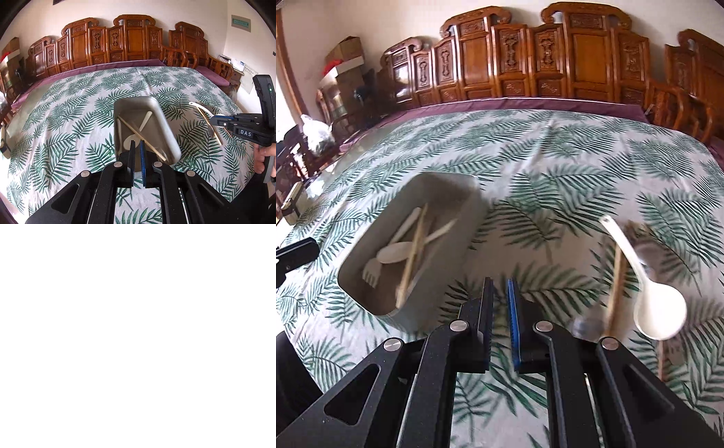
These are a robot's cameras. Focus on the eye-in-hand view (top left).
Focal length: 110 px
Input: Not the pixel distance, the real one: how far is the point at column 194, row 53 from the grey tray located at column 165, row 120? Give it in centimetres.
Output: 89.5 centimetres
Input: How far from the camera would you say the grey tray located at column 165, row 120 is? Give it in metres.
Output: 0.243 metres
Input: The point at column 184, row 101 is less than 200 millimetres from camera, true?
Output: no
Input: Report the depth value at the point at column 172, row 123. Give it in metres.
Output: 0.308 metres
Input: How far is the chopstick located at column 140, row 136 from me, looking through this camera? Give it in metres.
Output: 0.254 metres
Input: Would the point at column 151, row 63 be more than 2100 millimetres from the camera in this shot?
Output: no
